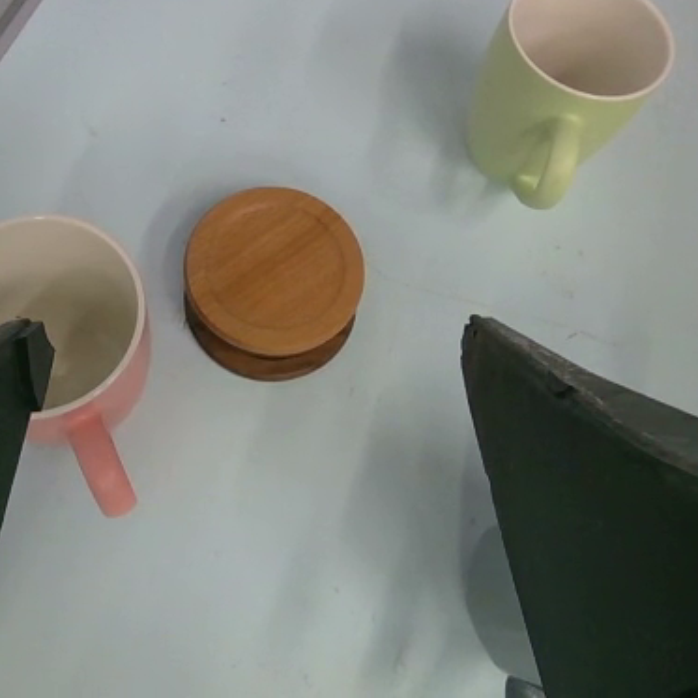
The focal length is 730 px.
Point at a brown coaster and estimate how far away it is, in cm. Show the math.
Pixel: (274, 259)
Opposite edges: (275, 188), (275, 378)
Size in pixels = 378 − 188 = 190 px
Actual size ≈ 9.8 cm
Distance from the camera = focal length × actual size / size in pixels = 730 × 9.8 / 190 = 37.7 cm
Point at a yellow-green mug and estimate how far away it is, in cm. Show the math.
Pixel: (581, 51)
Opposite edges: (497, 27), (616, 130)
Size in pixels = √((616 − 497)² + (130 − 27)²) = 157 px
Actual size ≈ 7.6 cm
Distance from the camera = focal length × actual size / size in pixels = 730 × 7.6 / 157 = 35.3 cm
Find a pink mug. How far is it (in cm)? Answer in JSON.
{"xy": [53, 272], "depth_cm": 31.5}
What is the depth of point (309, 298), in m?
0.358
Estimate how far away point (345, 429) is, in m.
0.363
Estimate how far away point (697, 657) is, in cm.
7.4
